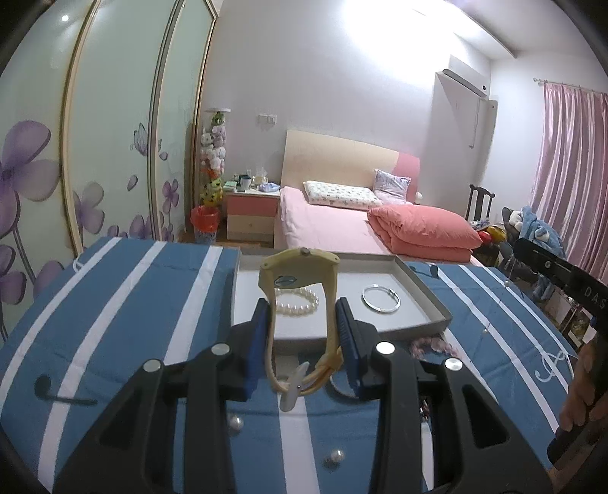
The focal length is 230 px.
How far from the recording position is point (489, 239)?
1795 millimetres

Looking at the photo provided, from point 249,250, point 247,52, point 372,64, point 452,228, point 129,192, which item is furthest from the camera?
point 372,64

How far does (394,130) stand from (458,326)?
2.36 metres

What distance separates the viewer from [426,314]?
35.4 centimetres

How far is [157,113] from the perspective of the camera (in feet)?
3.42

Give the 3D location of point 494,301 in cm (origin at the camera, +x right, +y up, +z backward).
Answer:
(46.1, -13.0, -41.0)

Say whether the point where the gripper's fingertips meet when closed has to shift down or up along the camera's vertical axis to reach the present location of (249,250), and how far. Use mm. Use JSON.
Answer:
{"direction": "up", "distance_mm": 31}

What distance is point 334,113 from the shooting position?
198.6 centimetres

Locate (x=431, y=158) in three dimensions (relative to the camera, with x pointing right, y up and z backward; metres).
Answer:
(1.493, 1.049, -2.292)

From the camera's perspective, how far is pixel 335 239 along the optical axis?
134.0 cm

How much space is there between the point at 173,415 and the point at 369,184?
2423 millimetres

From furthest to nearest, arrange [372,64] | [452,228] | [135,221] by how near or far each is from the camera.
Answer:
[372,64]
[452,228]
[135,221]

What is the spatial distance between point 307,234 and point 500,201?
255.6 centimetres

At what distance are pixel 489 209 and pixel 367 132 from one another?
1.75 meters

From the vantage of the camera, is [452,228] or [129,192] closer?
[129,192]

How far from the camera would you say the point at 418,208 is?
139.8 cm

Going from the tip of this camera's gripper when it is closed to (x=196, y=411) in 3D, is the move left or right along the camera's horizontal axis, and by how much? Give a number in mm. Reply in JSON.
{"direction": "left", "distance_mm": 27}

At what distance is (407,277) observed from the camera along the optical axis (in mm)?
430

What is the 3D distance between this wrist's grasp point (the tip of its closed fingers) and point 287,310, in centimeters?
20.6

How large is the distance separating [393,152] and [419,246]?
1.36m

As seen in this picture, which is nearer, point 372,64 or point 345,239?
point 345,239

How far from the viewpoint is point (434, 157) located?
2.29 m

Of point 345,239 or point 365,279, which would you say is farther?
point 345,239

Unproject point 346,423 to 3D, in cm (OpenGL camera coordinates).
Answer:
(4.3, -17.5, -18.3)

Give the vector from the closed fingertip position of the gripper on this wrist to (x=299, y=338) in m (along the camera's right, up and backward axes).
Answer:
(-0.004, -0.064, -0.111)

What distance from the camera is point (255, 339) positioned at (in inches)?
3.21

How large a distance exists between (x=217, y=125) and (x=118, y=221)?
1.25m
